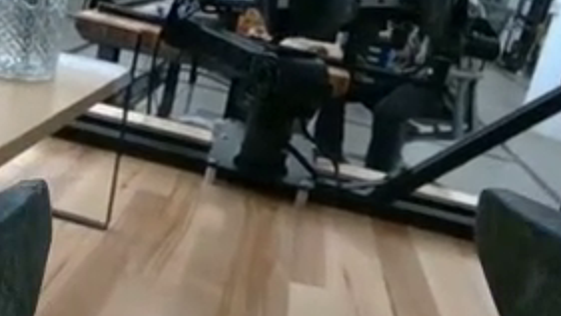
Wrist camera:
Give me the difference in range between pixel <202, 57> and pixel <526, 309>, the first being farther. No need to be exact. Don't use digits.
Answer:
Thirty inches
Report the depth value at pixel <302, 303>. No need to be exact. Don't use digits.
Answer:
Twenty-one inches
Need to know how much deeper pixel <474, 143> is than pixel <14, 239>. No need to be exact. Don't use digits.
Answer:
Twenty-six inches
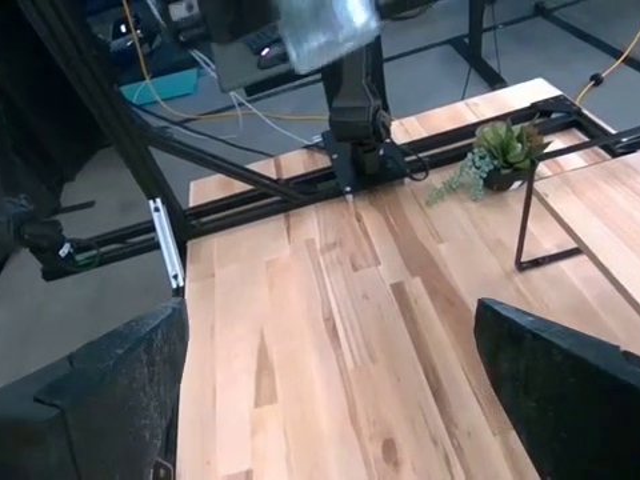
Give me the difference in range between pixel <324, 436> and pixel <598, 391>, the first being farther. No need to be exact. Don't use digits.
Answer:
Seventeen inches
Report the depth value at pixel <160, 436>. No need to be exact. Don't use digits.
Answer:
Three inches
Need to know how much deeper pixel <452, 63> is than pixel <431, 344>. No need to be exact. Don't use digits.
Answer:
Eighty-six inches
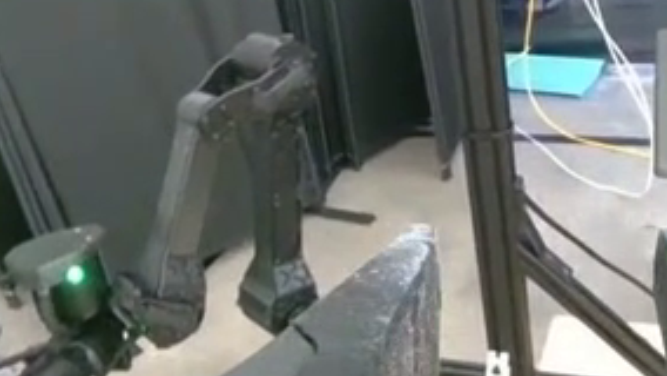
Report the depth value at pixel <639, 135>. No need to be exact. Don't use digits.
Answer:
One hundred fifteen inches
